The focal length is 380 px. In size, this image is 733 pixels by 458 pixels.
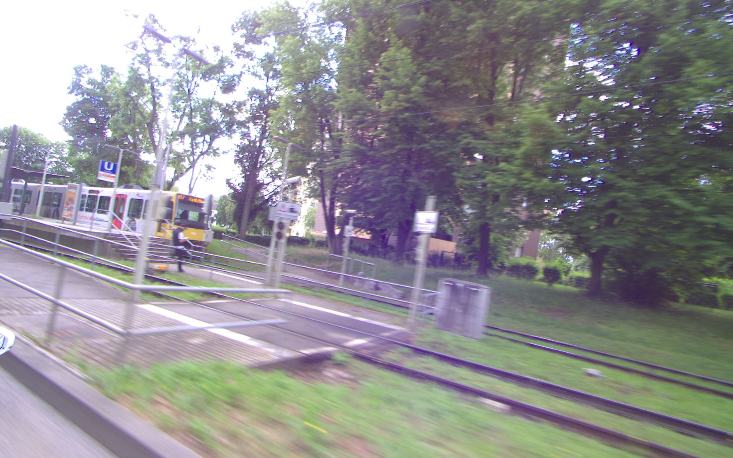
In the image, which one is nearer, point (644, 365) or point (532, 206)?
point (644, 365)

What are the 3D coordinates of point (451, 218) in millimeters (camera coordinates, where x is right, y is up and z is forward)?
(4663, 1156, 21237)

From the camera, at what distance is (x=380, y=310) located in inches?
455

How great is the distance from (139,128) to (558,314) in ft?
121

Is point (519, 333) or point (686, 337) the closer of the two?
point (519, 333)

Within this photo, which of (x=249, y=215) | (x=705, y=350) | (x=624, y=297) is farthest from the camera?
(x=249, y=215)

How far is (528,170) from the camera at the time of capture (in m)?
13.6

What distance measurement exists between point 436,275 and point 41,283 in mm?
16347

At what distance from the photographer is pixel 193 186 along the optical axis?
3486cm

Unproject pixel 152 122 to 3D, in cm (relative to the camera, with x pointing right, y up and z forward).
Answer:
(-1927, 1003, 3372)

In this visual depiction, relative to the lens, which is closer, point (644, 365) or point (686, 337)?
point (644, 365)

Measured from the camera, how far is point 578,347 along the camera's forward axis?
10.6 meters

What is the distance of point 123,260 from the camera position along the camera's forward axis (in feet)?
50.1

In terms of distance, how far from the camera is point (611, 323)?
1337cm

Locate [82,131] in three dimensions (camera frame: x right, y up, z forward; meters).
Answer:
(-27.54, 10.02, 36.31)

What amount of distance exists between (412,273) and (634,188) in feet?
32.5

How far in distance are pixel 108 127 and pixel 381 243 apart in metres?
28.7

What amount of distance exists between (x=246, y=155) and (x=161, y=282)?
764 inches

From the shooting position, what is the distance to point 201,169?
35.5 metres

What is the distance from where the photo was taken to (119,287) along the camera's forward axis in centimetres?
946

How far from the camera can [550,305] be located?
50.5 feet

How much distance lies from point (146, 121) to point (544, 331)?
35.8m

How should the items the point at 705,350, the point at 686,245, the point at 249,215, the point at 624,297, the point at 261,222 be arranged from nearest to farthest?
the point at 705,350
the point at 686,245
the point at 624,297
the point at 261,222
the point at 249,215
